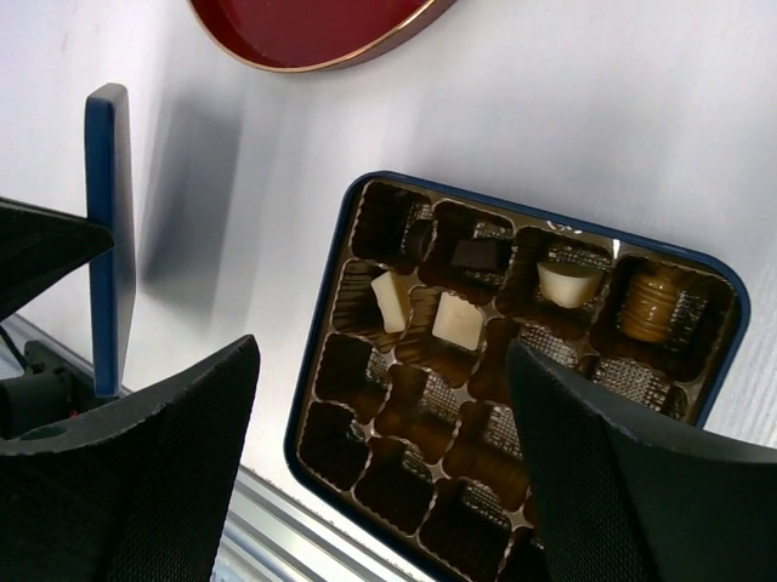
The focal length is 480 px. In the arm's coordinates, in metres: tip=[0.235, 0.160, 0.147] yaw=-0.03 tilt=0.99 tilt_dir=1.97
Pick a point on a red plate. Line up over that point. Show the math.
Red plate: at (273, 35)
Going straight down, the gripper lands at: (482, 327)
Error right in the image ≈ -0.173 m
Error up in the image ≈ 0.198 m
Image right, in the arm's axes = (cos(yaw), sin(yaw)) = (cos(-0.03), sin(-0.03)) = (1.000, -0.030)
Image up, in the arm's axes = (-sin(yaw), cos(yaw)) = (0.030, 1.000)
Move = error right × image right + error up × image up = -0.173 × (1.000, -0.030) + 0.198 × (0.030, 1.000) = (-0.167, 0.203) m
Target = tip + move = (0.235, 0.160) + (-0.167, 0.203) = (0.068, 0.363) m
Distance to move = √((-0.167)² + 0.203²) = 0.263 m
Lined up before the move (within 0.02 m)? 0.263 ≥ 0.02, so no
